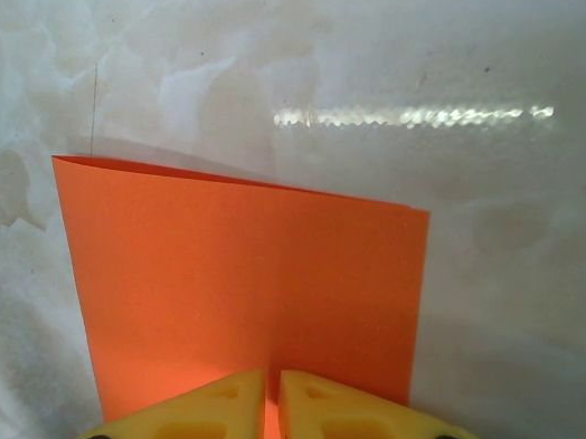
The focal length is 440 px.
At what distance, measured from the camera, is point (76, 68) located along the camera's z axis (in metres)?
0.106

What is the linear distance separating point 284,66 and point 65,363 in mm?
137

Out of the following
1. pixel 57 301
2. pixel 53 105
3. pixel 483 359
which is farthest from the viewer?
pixel 57 301

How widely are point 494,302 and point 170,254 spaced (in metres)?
0.068

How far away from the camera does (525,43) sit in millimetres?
55

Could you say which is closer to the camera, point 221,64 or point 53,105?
point 221,64

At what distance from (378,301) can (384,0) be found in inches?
1.83

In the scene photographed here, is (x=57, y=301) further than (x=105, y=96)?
Yes

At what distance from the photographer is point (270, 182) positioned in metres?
0.082

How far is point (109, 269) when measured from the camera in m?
0.117

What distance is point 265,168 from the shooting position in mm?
82

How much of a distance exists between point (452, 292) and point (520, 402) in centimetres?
1.9

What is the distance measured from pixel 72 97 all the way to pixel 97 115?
0.011 m

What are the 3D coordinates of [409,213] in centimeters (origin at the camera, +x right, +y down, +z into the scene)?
(1.8, -0.1, 6.8)

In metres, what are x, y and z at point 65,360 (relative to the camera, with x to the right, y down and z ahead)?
(-0.082, 0.051, 0.153)

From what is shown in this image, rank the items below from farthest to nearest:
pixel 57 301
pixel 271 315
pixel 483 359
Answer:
pixel 57 301 → pixel 271 315 → pixel 483 359

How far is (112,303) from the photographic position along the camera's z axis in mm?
122

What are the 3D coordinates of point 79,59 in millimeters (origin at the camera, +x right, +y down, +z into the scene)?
(-52, -39, 105)

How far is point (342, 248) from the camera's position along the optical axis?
7.5 cm

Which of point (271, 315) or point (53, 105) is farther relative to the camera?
point (53, 105)

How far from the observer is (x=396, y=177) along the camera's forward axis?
69 mm

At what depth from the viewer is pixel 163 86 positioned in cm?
9.2

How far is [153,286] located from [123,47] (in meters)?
0.056
